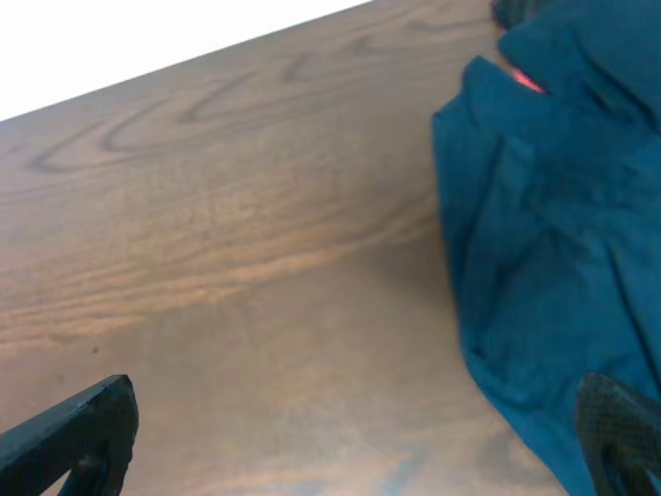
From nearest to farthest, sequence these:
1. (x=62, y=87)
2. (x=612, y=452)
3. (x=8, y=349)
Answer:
(x=612, y=452), (x=8, y=349), (x=62, y=87)

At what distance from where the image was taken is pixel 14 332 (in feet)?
1.54

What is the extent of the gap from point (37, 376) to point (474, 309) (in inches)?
16.31

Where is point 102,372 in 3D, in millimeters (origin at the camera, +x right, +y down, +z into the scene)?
(-214, 117, 429)

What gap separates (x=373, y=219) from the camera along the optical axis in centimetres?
43.8

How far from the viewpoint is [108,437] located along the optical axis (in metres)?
0.09

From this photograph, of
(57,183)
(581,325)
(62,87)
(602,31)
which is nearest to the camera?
(581,325)

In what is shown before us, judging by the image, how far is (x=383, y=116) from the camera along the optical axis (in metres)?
0.49

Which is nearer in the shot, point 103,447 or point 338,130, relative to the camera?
point 103,447

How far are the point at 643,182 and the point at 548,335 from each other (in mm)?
146

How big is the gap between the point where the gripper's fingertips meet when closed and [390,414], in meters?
0.29

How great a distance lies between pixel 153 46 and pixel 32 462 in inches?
24.00

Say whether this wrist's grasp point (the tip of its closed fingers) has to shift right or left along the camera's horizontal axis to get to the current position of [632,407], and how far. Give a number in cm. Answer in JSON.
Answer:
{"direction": "right", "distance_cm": 4.9}

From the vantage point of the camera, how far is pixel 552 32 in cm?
44.4

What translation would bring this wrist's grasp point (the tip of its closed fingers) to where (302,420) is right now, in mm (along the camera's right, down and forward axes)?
(-27, 109, 277)

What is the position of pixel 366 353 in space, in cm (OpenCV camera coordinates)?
(3.2, 9.1, 38.4)

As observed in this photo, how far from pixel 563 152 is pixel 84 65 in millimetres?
575

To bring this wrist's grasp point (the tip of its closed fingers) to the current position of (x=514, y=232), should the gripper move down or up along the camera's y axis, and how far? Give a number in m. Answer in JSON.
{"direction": "up", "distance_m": 0.048}

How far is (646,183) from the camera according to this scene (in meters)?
0.34

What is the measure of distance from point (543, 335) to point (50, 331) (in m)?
0.47

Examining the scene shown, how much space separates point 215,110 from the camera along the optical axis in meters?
0.55

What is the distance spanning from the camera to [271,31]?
58.7cm

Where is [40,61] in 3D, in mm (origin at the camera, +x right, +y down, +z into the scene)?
(-356, -230, 561)

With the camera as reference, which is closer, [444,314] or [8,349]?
[444,314]

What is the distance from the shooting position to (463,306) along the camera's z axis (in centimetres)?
36.9

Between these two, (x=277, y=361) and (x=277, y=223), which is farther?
(x=277, y=223)

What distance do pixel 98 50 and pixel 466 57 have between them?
1.470 ft
